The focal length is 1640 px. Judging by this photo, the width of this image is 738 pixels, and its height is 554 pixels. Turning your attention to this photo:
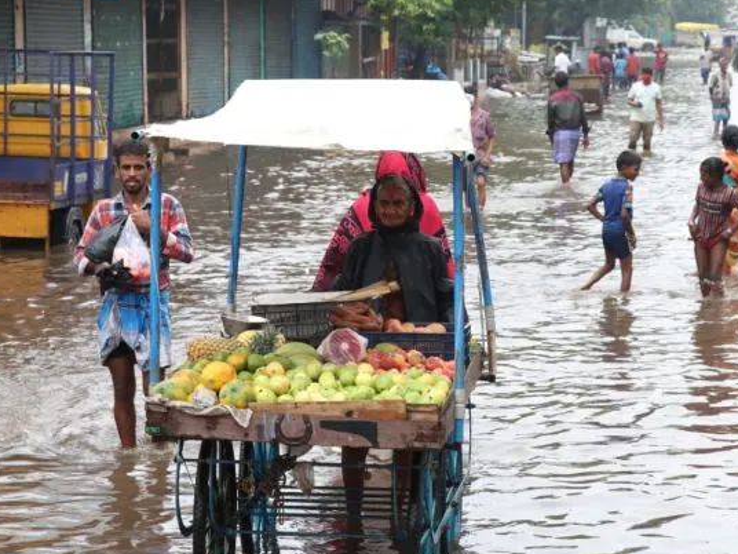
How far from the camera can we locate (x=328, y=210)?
19.5 metres

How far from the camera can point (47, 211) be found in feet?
49.8

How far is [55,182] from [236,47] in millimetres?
20507

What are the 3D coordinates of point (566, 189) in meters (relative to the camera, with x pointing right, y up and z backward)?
(2.62, 1.16, -21.70)

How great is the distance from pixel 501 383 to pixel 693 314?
286 cm

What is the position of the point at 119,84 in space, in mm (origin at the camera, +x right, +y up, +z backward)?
(-4276, 3288, -28258)

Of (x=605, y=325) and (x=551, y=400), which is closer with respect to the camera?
(x=551, y=400)

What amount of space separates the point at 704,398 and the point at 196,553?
14.8 feet

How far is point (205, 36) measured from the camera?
33.3 m

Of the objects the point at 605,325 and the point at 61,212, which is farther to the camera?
the point at 61,212

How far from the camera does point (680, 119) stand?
39.2 m

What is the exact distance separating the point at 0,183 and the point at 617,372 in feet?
25.8

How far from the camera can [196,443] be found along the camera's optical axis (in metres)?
8.33

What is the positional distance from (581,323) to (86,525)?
577 cm

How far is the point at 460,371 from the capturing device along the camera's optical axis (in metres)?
5.47

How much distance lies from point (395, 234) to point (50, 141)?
9614mm

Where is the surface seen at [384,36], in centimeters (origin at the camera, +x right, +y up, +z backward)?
(46, 690, -4721)

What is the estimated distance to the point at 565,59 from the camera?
5024cm

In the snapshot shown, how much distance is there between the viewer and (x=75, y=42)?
84.6 ft

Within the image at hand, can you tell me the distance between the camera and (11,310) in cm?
1227

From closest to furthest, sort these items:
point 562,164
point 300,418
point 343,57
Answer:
point 300,418
point 562,164
point 343,57

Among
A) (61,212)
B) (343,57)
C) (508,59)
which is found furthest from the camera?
(508,59)

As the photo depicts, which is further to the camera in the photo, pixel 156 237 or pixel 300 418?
pixel 156 237
